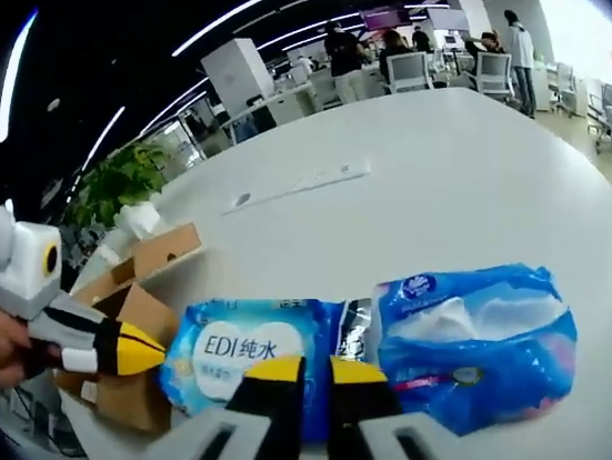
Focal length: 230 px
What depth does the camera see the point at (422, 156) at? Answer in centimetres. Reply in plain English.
From the lens, the point at (422, 156) is about 33.2 centimetres away.
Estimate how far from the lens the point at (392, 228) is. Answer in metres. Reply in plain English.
In camera coordinates, the point at (392, 228) has a depth of 0.243 metres.
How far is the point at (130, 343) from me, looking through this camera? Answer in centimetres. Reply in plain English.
Looking through the camera, the point at (130, 343) is about 13.2 centimetres away.
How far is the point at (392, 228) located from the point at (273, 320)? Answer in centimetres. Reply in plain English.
The direct distance between the point at (392, 228) and the point at (273, 320) works out to 15.7 centimetres.
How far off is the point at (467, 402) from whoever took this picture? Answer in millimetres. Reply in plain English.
The z-distance from the camera to the point at (467, 402) is 73 millimetres.
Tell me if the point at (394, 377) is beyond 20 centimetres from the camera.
no
